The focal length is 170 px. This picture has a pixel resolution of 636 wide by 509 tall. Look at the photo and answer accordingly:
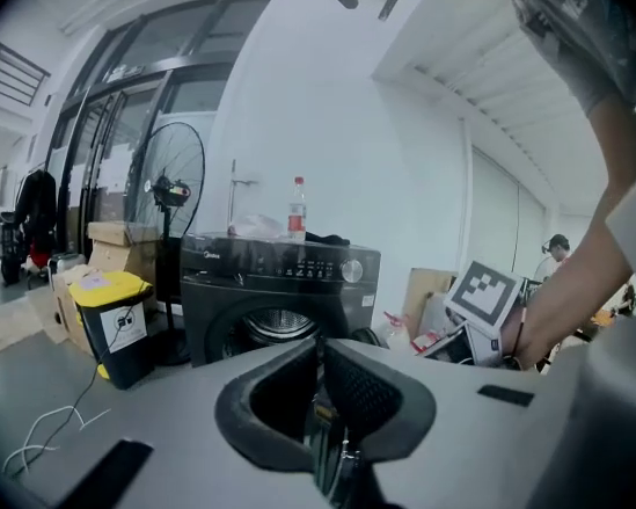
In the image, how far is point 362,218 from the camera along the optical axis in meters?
1.262

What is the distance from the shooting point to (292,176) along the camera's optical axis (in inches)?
45.27

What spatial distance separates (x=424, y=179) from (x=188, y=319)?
1801mm

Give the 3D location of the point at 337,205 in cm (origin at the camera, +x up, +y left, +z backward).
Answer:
(35.1, -14.1, -122.3)

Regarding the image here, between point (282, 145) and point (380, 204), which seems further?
point (380, 204)

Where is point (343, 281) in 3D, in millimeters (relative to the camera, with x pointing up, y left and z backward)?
(-77, -73, -492)

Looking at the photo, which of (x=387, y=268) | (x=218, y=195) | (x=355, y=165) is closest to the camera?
(x=218, y=195)

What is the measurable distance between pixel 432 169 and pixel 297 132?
1213 millimetres

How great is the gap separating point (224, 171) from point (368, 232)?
1.135 metres

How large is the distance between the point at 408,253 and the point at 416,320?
629 mm

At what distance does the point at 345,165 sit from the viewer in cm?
119.2

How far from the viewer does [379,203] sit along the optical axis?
1270mm

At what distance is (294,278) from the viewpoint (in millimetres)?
465

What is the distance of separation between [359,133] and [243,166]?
902 mm

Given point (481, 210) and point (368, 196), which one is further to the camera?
point (481, 210)

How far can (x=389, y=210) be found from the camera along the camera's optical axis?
1.291m

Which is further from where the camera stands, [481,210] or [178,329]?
[481,210]

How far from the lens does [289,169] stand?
1.140 m

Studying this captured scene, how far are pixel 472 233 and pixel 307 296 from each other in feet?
7.059

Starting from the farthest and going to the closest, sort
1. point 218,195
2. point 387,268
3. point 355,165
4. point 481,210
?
point 481,210 > point 387,268 > point 355,165 > point 218,195

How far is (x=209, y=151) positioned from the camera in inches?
40.10

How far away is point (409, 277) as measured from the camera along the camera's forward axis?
1.387m

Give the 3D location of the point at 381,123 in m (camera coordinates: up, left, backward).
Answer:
(1.083, -0.521, -1.189)
